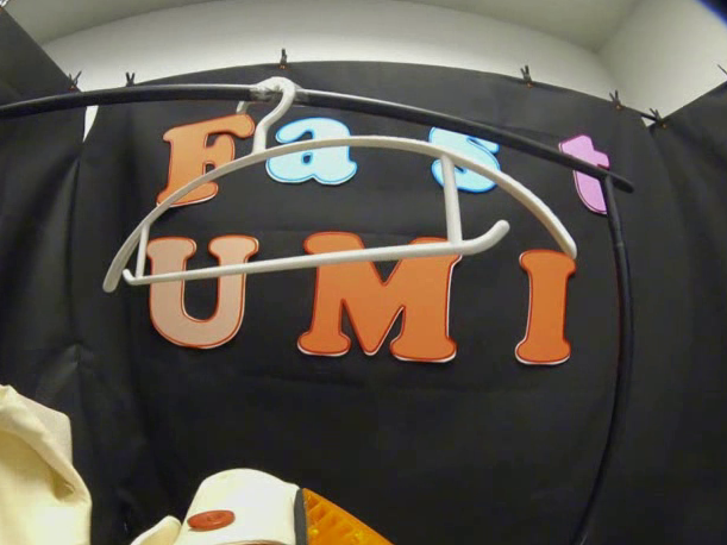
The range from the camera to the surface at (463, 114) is 108.4 centimetres.
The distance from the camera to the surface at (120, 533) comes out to 67.0 centimetres.
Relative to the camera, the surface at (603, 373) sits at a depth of 86.3 centimetres.
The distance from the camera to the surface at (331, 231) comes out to 97.3 centimetres.
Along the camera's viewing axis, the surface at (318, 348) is 83.0 centimetres out.
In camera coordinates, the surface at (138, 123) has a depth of 100.2 centimetres.
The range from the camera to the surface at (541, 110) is 111.6 centimetres.
